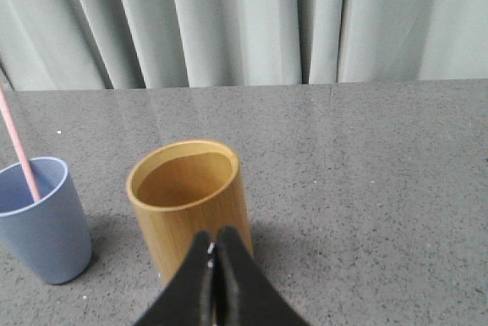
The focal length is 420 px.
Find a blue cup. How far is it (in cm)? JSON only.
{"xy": [45, 232], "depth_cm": 34.7}
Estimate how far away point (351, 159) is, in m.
0.481
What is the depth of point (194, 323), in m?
0.070
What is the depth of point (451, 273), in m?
0.342
